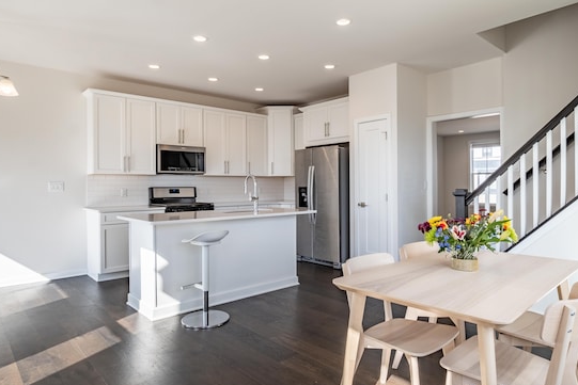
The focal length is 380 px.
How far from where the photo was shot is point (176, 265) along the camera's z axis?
11.4 ft

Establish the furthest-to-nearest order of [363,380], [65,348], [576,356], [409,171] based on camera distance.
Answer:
[409,171] → [65,348] → [363,380] → [576,356]

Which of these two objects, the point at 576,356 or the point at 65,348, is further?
the point at 65,348

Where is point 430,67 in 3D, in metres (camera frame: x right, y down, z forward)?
(1.79, -1.59, 4.76)

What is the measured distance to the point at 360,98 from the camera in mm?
4944

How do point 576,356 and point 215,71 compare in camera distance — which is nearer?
point 576,356

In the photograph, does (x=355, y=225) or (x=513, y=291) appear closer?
(x=513, y=291)

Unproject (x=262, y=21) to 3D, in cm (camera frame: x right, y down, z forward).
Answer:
(-24, -152, 334)

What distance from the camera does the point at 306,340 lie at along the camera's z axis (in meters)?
2.84

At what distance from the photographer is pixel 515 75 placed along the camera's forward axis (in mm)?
4307

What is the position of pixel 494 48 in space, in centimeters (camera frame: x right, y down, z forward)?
(228, -160, 415)

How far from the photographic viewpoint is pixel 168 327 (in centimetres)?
311

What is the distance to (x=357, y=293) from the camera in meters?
1.78

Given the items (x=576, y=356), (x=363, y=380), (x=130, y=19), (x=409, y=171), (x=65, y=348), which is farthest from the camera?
(x=409, y=171)

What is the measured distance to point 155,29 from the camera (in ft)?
11.4

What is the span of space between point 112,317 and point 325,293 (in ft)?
6.67

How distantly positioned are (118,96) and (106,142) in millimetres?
619

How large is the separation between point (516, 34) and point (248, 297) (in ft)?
13.7

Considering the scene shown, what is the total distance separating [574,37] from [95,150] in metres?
5.62

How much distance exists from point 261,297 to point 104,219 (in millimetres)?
2209

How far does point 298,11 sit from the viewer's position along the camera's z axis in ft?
10.3

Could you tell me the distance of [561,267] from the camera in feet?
6.69

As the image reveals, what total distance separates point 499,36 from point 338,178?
2.51 meters
